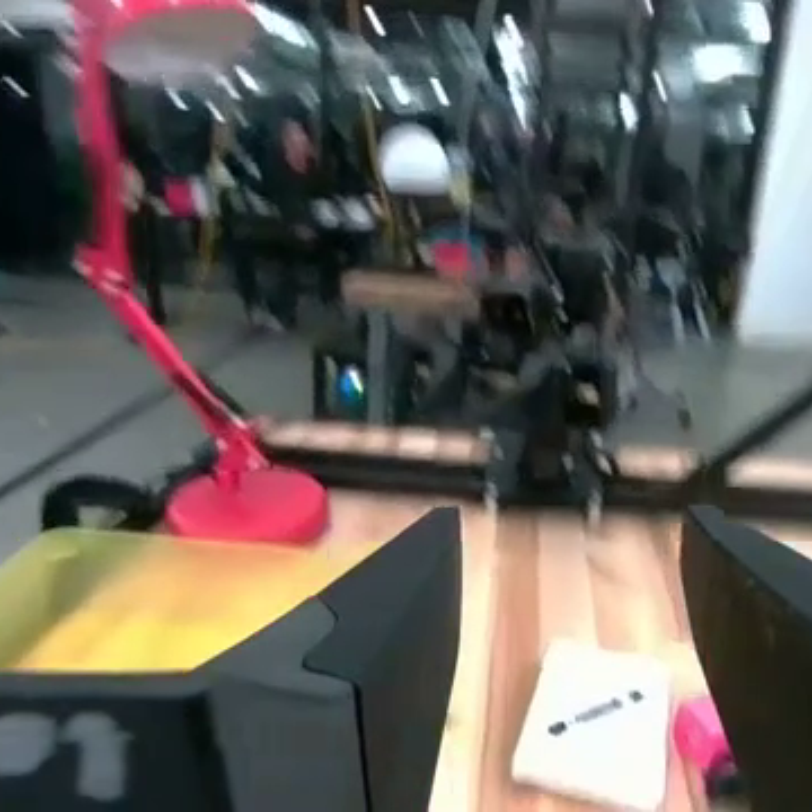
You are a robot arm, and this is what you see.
Starting from the current fingertip position, how should the arm move in the gripper frame to reach the pink plug? Round it. 10 cm right, 29 cm down, 26 cm forward
